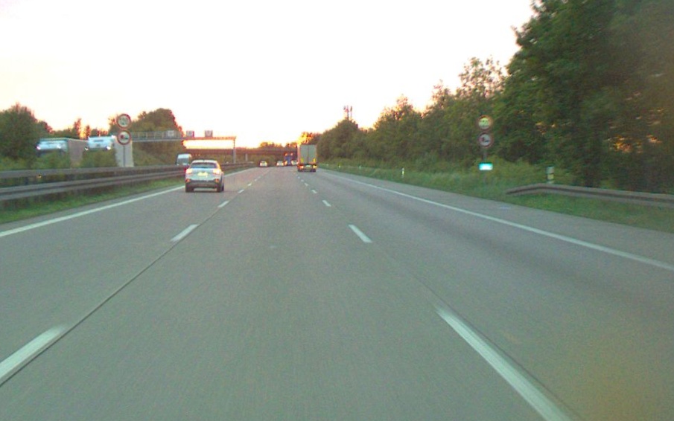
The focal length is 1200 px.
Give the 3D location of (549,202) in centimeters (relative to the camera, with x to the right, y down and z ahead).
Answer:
(713, -26, 4043)

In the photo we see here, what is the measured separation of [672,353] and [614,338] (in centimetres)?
84

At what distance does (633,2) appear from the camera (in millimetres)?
46129

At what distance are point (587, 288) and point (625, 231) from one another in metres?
12.3

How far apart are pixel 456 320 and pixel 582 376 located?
10.00 feet

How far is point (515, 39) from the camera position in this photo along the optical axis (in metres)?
54.9

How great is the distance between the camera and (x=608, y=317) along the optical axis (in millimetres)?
12224

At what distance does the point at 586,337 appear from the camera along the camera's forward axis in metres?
10.7

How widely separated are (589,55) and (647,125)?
17.6ft

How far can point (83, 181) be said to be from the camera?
157 feet

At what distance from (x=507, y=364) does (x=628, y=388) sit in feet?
3.86

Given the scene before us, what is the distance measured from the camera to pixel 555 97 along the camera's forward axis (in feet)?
184

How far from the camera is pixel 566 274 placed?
16.8m

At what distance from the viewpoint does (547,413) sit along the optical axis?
24.8 ft

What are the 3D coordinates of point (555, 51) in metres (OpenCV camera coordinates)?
(9.55, -6.63, 52.44)

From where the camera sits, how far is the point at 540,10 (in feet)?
179

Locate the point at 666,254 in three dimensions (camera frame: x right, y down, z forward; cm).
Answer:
(554, 70, 2042)

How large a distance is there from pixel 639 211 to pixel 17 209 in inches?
688
